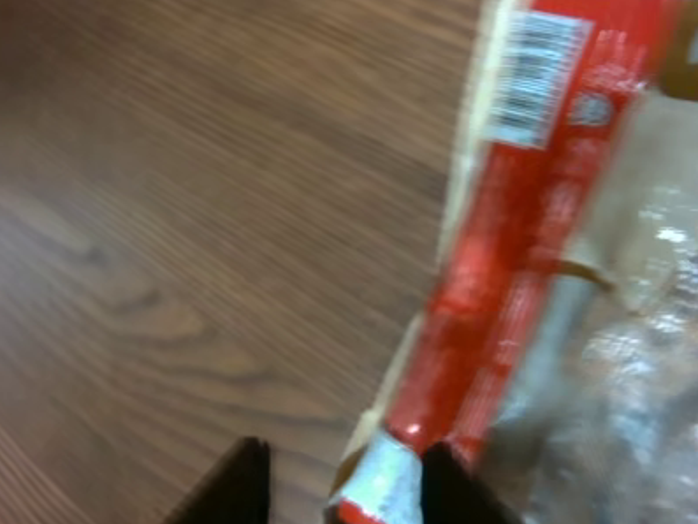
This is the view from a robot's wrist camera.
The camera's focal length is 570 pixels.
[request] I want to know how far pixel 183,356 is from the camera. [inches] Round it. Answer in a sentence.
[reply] Pixel 183,356 sits about 9 in away.
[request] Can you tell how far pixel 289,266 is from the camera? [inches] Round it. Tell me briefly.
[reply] About 8 in.
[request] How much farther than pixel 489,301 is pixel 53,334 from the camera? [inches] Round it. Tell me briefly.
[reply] Roughly 5 in.
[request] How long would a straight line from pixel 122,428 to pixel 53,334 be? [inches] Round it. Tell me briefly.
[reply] Roughly 2 in.
